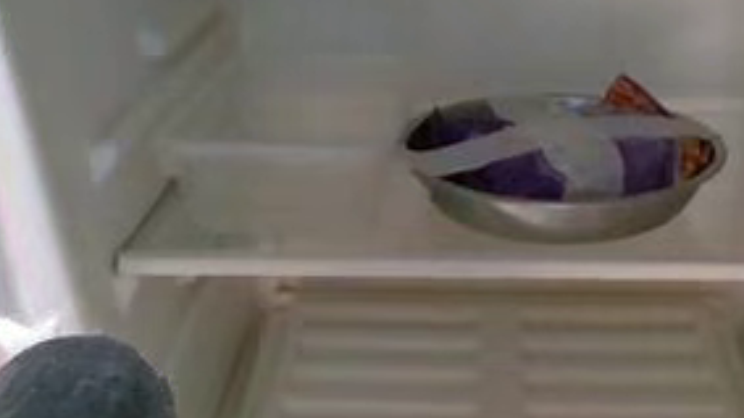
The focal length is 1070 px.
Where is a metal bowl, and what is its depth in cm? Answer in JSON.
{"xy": [563, 159], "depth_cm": 51.2}
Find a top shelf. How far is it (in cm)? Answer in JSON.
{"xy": [303, 235], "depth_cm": 51.2}
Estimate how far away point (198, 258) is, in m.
0.499
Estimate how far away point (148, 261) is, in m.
0.496
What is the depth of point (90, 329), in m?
0.464
